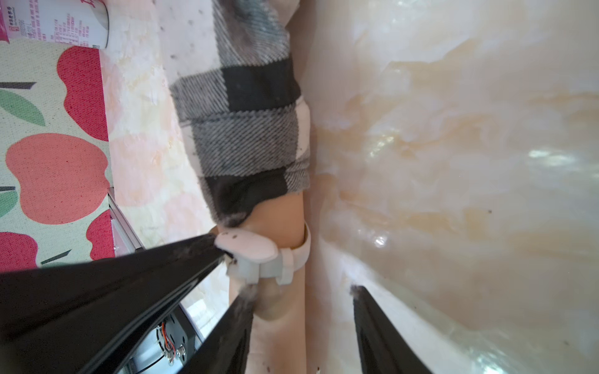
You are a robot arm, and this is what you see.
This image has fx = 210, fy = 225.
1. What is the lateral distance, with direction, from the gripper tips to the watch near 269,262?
12 millimeters to the left
